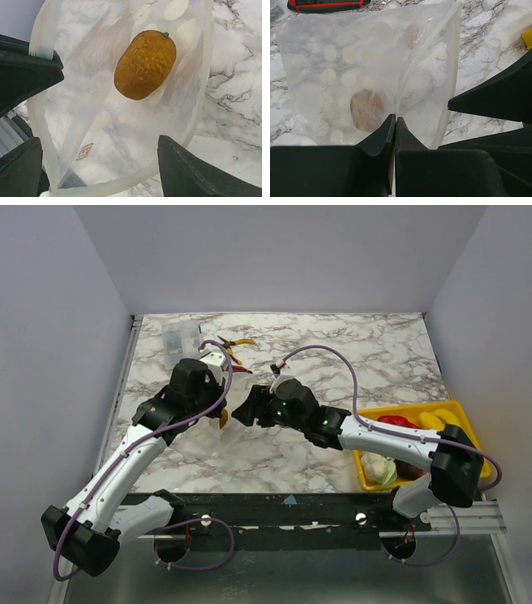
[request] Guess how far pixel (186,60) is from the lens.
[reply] 13.1 inches
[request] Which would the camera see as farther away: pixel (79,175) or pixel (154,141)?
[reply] pixel (79,175)
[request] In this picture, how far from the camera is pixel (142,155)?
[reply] 14.0 inches
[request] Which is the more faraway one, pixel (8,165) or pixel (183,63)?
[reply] pixel (183,63)
